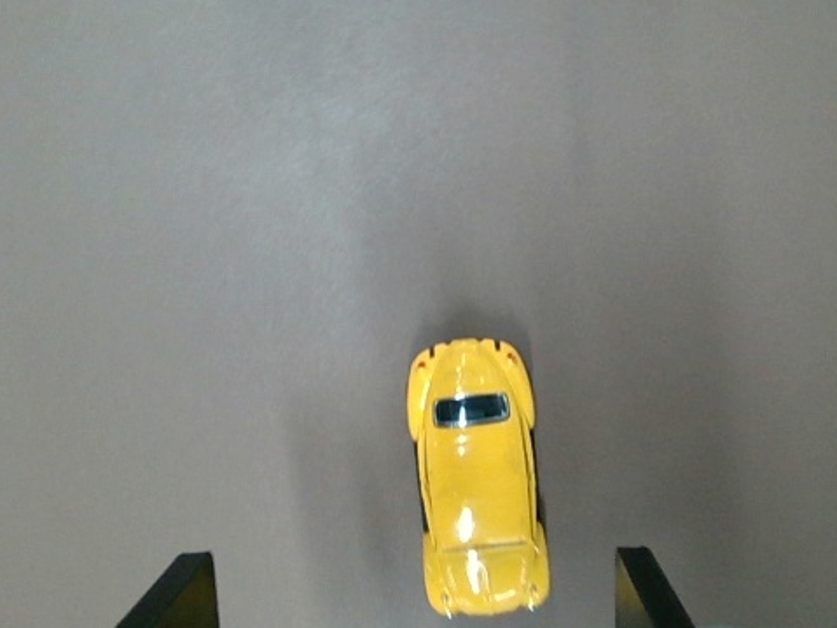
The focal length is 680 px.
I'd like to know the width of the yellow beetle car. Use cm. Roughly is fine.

4 centimetres

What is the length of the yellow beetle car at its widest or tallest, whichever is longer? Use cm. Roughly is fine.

10 centimetres

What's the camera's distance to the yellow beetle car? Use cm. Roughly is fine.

24 centimetres

